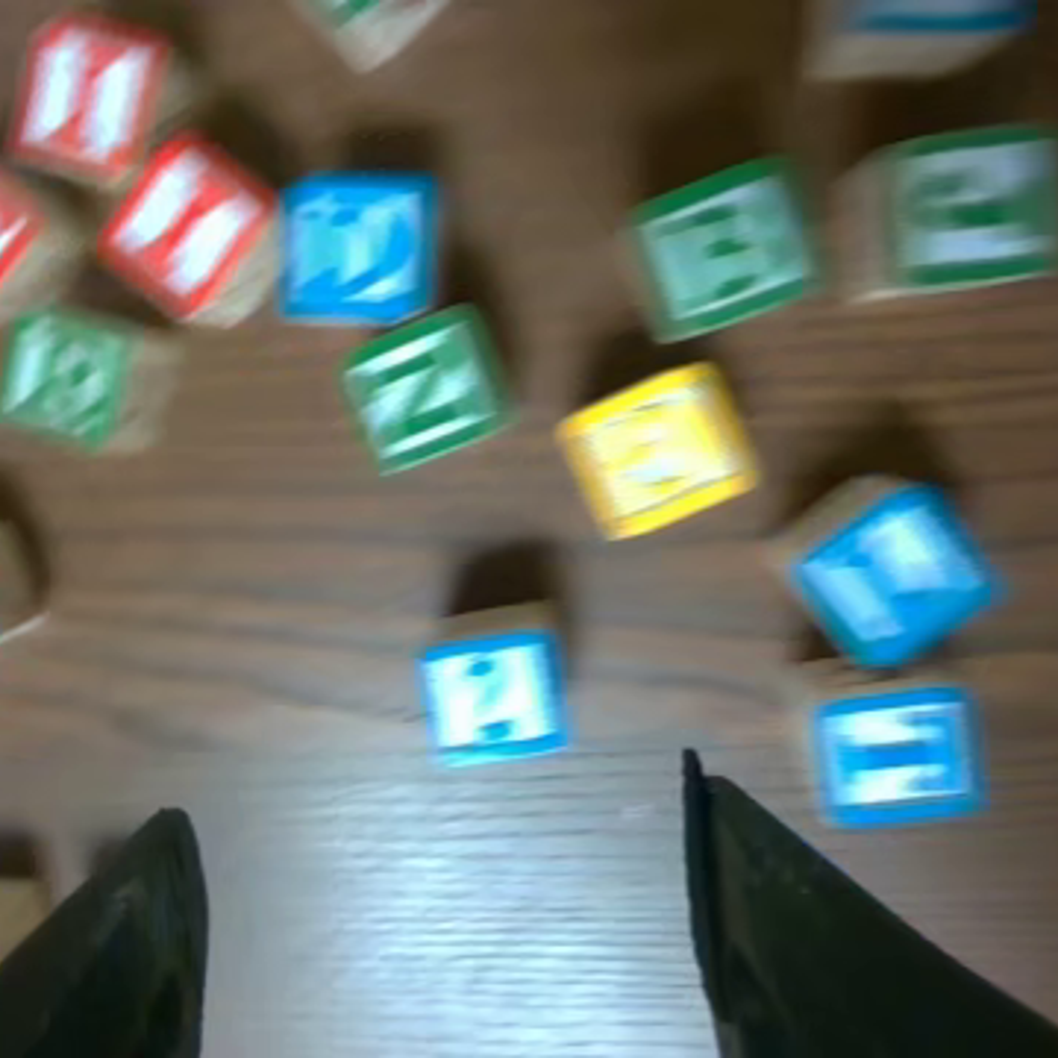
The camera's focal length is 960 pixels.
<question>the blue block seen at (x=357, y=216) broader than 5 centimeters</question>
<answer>No</answer>
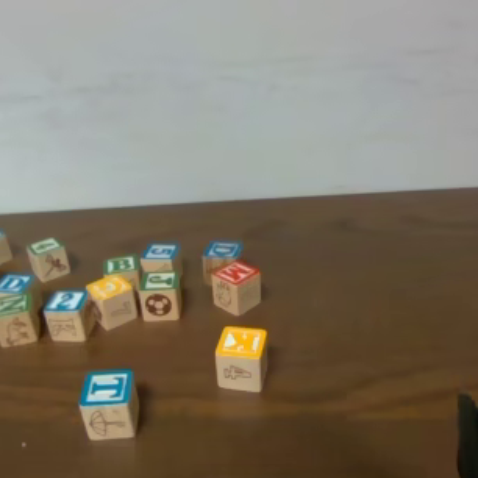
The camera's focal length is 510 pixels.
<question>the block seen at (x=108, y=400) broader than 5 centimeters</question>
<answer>No</answer>
